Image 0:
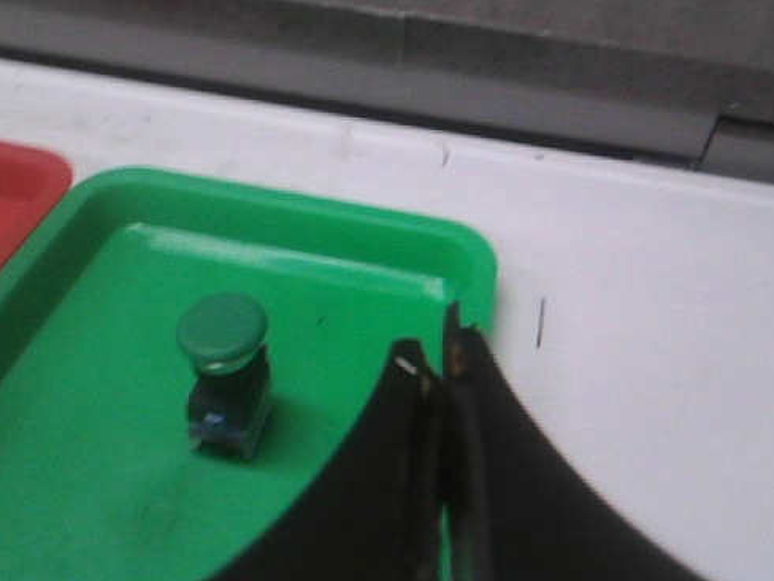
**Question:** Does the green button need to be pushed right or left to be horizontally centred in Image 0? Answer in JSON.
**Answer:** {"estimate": "right"}

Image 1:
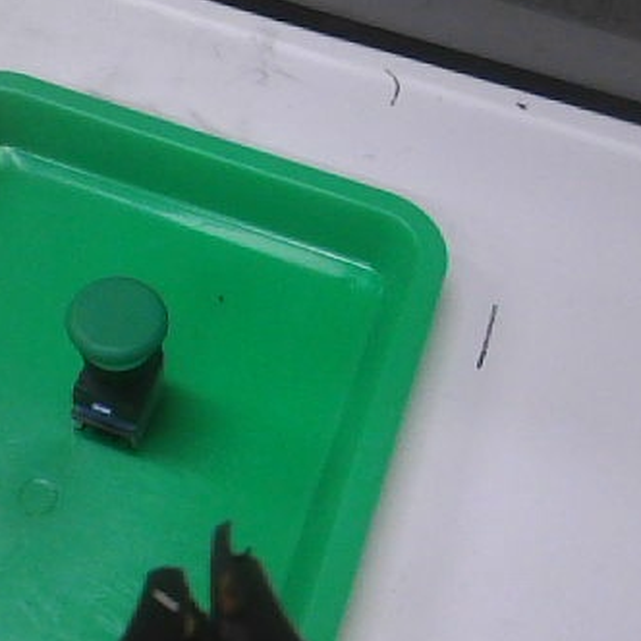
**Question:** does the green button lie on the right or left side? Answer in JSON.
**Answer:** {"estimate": "left"}

